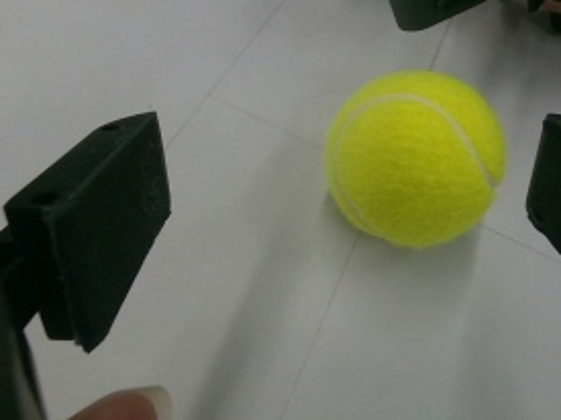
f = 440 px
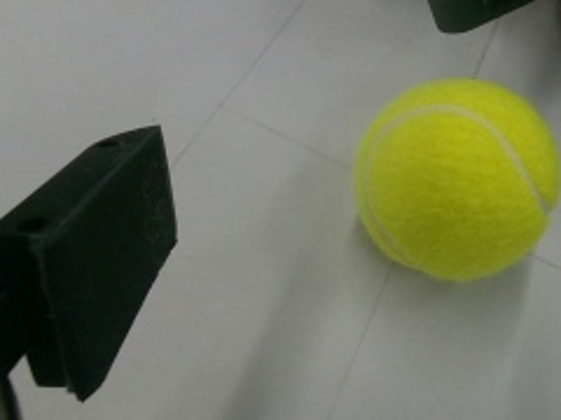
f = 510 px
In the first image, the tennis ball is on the right.
